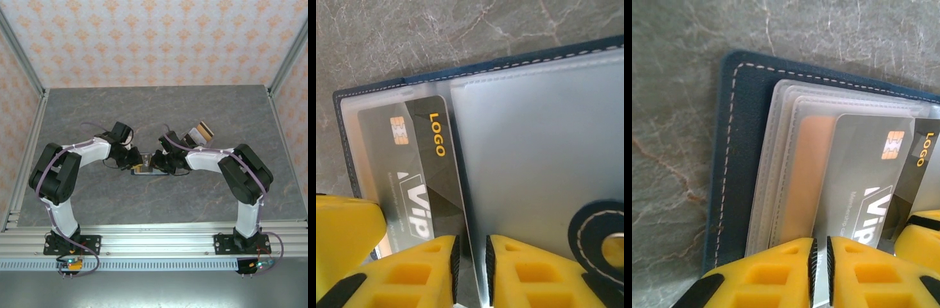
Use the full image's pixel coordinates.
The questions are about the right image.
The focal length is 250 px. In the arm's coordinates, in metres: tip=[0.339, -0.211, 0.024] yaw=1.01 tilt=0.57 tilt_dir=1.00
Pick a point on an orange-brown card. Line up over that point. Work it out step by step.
Orange-brown card: pixel (808, 174)
Spot straight below the gripper: (818, 245)
Error right in the picture ≈ -0.002 m
Error up in the picture ≈ 0.032 m
Picture right, in the arm's axes = (cos(yaw), sin(yaw)) = (cos(1.01), sin(1.01)) = (0.532, 0.847)
Picture up, in the arm's axes = (-sin(yaw), cos(yaw)) = (-0.847, 0.532)
Move = error right × picture right + error up × picture up = -0.002 × (0.532, 0.847) + 0.032 × (-0.847, 0.532) = (-0.028, 0.015) m
Goal = tip + move = (0.339, -0.211) + (-0.028, 0.015) = (0.311, -0.196) m
Length of the move = √((-0.028)² + 0.015²) = 0.032 m
Lined up before moving (within 0.02 m)? 0.032 ≥ 0.02, so no
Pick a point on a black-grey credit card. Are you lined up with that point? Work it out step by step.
Black-grey credit card: pixel (872, 166)
Spot straight below the gripper: (818, 245)
Error right in the picture ≈ 0.023 m
Error up in the picture ≈ 0.027 m
Picture right, in the arm's axes = (cos(yaw), sin(yaw)) = (cos(1.01), sin(1.01)) = (0.532, 0.847)
Picture up, in the arm's axes = (-sin(yaw), cos(yaw)) = (-0.847, 0.532)
Move = error right × picture right + error up × picture up = 0.023 × (0.532, 0.847) + 0.027 × (-0.847, 0.532) = (-0.011, 0.034) m
Goal = tip + move = (0.339, -0.211) + (-0.011, 0.034) = (0.328, -0.177) m
Length of the move = √((-0.011)² + 0.034²) = 0.036 m
Lined up (within 0.02 m)? 0.036 ≥ 0.02, so no
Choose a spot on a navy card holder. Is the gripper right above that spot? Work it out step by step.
Navy card holder: pixel (740, 127)
Spot straight below the gripper: (818, 245)
Error right in the picture ≈ -0.019 m
Error up in the picture ≈ 0.049 m
Picture right, in the arm's axes = (cos(yaw), sin(yaw)) = (cos(1.01), sin(1.01)) = (0.532, 0.847)
Picture up, in the arm's axes = (-sin(yaw), cos(yaw)) = (-0.847, 0.532)
Move = error right × picture right + error up × picture up = -0.019 × (0.532, 0.847) + 0.049 × (-0.847, 0.532) = (-0.052, 0.010) m
Goal = tip + move = (0.339, -0.211) + (-0.052, 0.010) = (0.287, -0.201) m
Length of the move = √((-0.052)² + 0.010²) = 0.053 m
Lined up (within 0.02 m)? 0.053 ≥ 0.02, so no
